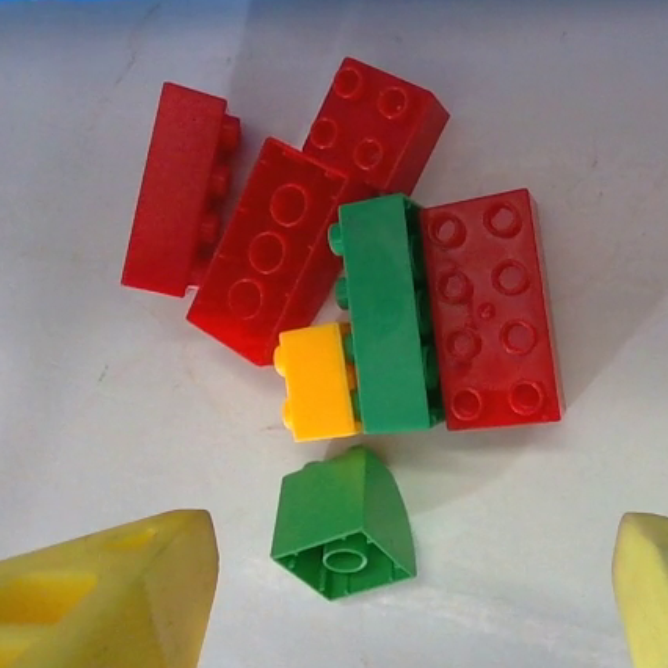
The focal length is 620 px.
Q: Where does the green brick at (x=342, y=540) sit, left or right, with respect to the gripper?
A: Left
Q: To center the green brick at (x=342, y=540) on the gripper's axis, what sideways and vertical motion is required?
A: Left 21 mm, down 64 mm
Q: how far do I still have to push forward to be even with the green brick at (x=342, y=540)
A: 61 mm
